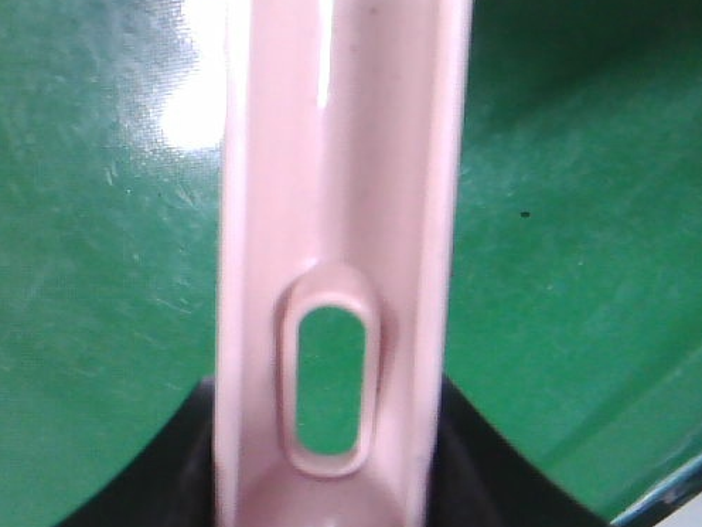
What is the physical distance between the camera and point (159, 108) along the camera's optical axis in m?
0.195

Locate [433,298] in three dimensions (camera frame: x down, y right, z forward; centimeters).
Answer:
(0.5, 1.2, 10.2)

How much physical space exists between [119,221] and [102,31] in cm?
5.9

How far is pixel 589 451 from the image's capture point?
0.817 ft

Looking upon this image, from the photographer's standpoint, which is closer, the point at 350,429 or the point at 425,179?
the point at 425,179

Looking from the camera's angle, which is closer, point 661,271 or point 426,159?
point 426,159

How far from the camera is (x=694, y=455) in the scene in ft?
0.810

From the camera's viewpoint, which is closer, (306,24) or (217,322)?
(306,24)

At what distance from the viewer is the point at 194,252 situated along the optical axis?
22.1 centimetres

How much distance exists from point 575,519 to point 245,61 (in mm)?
71

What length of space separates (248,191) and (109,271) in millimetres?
144

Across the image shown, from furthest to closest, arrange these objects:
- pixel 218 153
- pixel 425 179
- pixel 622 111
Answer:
1. pixel 218 153
2. pixel 622 111
3. pixel 425 179

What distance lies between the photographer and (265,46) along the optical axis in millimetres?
101

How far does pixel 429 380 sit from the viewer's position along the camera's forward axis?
0.100 m

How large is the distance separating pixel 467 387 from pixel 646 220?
0.079 m

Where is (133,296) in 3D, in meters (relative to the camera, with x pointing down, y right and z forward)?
(0.011, -0.073, 0.233)

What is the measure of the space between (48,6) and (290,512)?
16.1cm

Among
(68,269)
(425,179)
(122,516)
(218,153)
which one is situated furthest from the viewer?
(68,269)

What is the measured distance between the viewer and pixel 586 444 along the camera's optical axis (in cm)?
24.7

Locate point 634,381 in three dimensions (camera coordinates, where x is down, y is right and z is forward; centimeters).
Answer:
(3.8, 9.0, 22.9)

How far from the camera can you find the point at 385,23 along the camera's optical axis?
0.352ft

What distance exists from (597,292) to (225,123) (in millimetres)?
146

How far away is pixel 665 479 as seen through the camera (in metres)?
0.254
